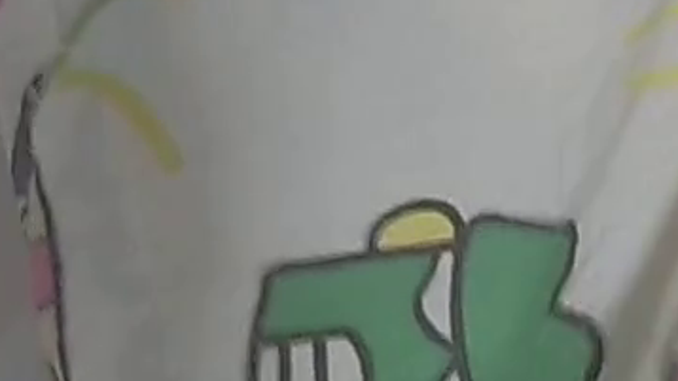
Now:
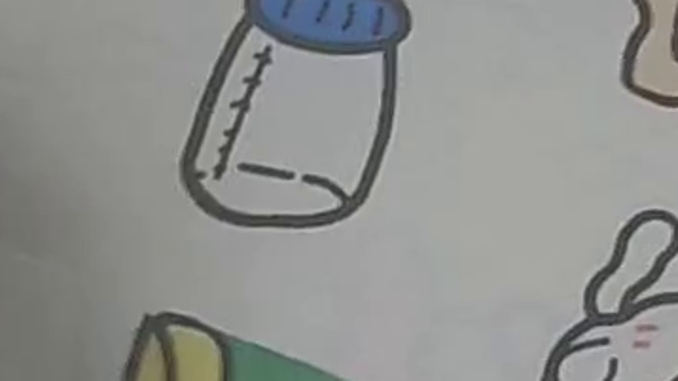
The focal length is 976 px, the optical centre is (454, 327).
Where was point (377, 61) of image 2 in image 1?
out of view
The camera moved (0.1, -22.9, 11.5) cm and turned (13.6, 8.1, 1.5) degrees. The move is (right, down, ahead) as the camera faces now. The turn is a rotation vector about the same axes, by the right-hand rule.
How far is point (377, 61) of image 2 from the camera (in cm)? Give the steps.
Match in image 1: out of view, so can't triangulate
Depth: about 11.8 cm
